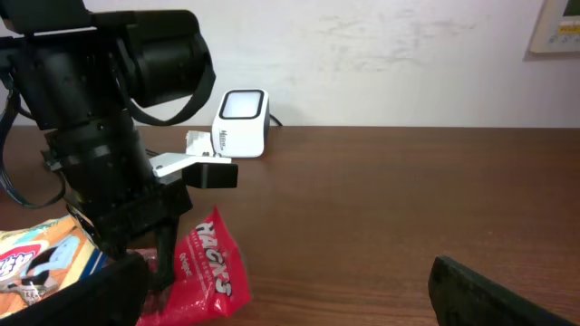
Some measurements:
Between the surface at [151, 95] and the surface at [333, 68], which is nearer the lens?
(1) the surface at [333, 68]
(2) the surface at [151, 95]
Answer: (2)
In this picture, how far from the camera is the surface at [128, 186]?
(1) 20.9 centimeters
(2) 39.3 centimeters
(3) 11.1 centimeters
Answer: (1)
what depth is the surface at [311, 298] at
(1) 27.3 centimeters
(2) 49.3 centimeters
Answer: (1)
